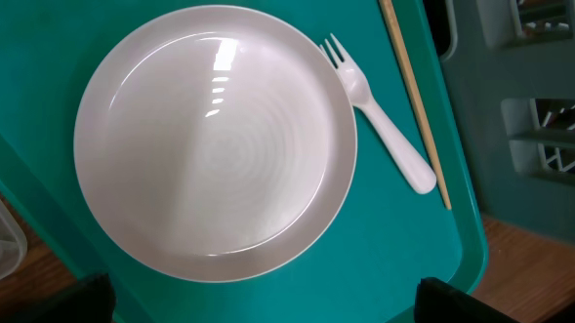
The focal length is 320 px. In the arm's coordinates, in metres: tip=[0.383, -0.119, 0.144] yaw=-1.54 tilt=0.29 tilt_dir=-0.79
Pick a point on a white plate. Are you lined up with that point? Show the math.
White plate: at (216, 136)
Where the gripper would land: (221, 173)
Error right in the image: about -0.003 m
Error up in the image: about 0.027 m
Image right, in the arm's axes = (cos(yaw), sin(yaw)) = (cos(-1.54), sin(-1.54)) = (0.031, -1.000)
Image up, in the arm's axes = (-sin(yaw), cos(yaw)) = (1.000, 0.031)
Move = error right * image right + error up * image up = -0.003 * (0.031, -1.000) + 0.027 * (1.000, 0.031) = (0.027, 0.004) m
Target = tip + move = (0.383, -0.119) + (0.027, 0.004) = (0.410, -0.115) m
Distance to move = sqrt(0.027^2 + 0.004^2) = 0.027 m
Lined up (within 0.02 m)? 0.027 >= 0.02, so no
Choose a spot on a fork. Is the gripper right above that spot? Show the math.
Fork: at (411, 162)
Where the gripper would land: (221, 173)
Error right in the image: about 0.153 m
Error up in the image: about 0.003 m
Image right, in the arm's axes = (cos(yaw), sin(yaw)) = (cos(-1.54), sin(-1.54)) = (0.031, -1.000)
Image up, in the arm's axes = (-sin(yaw), cos(yaw)) = (1.000, 0.031)
Move = error right * image right + error up * image up = 0.153 * (0.031, -1.000) + 0.003 * (1.000, 0.031) = (0.008, -0.153) m
Target = tip + move = (0.383, -0.119) + (0.008, -0.153) = (0.391, -0.272) m
Distance to move = sqrt(0.008^2 + (-0.153)^2) = 0.153 m
Lined up (within 0.02 m)? 0.153 >= 0.02, so no
